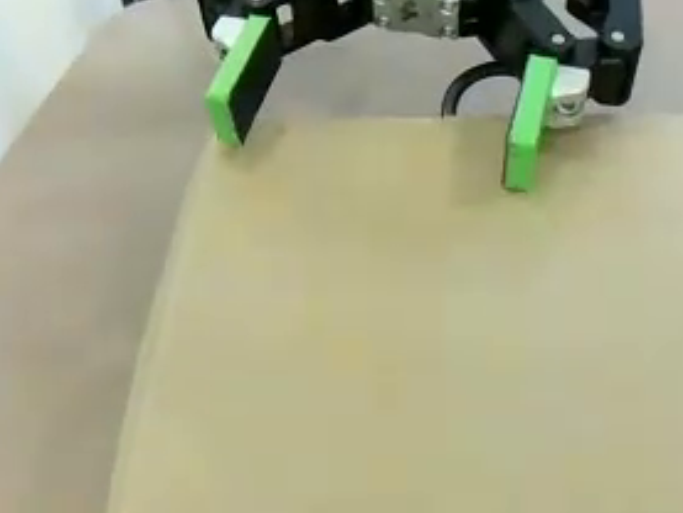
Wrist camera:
**Question:** I want to know how far pixel <279, 289> is from the camera.
(A) 97.6 cm (B) 10.3 cm (C) 21.8 cm (D) 46.1 cm
**Answer:** (C)

**Question:** From this vantage point, how far off is pixel <173, 464>?
(A) 26.4 cm (B) 17.8 cm
**Answer:** (B)

**Question:** Compute the norm of the vector from pixel <304, 442> to pixel <173, 464>. [centimetres]
**Answer:** 2.7 cm

